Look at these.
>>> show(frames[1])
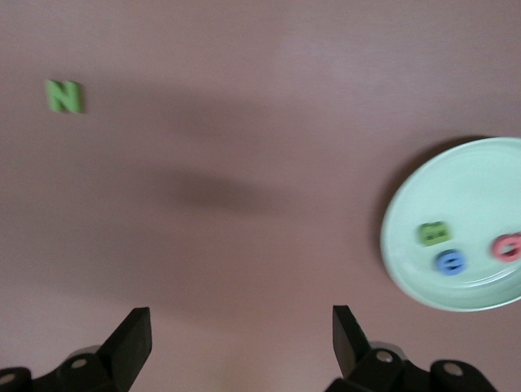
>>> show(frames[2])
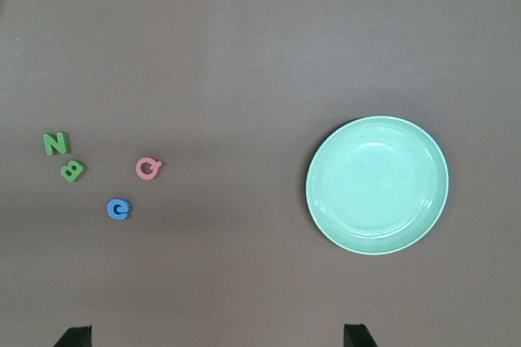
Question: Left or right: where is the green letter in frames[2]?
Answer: left

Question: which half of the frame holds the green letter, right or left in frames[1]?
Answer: right

